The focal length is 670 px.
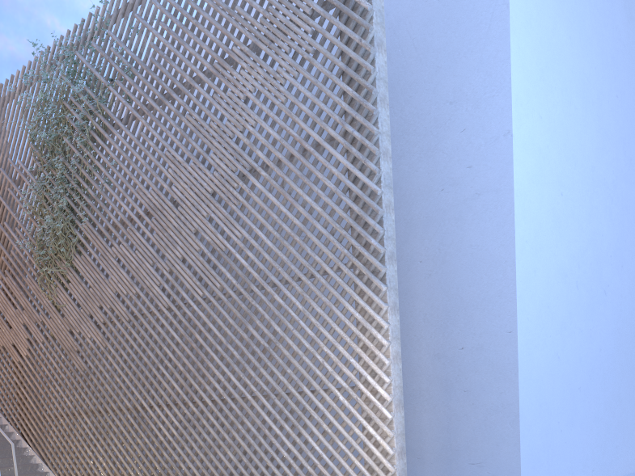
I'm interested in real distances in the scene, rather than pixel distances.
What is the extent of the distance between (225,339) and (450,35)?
2569mm

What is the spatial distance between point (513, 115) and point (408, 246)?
1072 millimetres

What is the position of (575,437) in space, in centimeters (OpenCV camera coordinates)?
(203, 148, 512)

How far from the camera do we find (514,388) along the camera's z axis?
182 inches

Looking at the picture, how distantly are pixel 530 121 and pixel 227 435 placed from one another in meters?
3.00

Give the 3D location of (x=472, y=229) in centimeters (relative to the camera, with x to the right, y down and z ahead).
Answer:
(108, -4, 508)

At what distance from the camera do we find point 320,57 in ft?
20.8

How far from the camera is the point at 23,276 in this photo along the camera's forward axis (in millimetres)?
6927

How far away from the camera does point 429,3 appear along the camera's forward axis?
5634 mm

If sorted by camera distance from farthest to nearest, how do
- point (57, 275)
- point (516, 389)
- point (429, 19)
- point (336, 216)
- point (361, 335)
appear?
point (57, 275)
point (336, 216)
point (429, 19)
point (516, 389)
point (361, 335)

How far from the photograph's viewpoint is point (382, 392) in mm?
4143

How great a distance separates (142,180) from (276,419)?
235cm

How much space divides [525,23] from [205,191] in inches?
94.0

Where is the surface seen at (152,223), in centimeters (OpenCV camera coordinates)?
(-132, -11, 571)

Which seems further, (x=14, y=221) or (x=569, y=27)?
(x=14, y=221)

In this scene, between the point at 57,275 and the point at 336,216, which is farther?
the point at 57,275

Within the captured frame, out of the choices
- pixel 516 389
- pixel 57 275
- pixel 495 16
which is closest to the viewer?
pixel 516 389

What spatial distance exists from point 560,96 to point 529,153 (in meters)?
0.68

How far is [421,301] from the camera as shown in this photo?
529 centimetres

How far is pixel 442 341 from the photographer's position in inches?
201

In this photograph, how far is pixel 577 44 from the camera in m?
5.87

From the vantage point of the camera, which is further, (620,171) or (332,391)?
(620,171)

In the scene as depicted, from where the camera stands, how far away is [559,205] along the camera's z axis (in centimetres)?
536
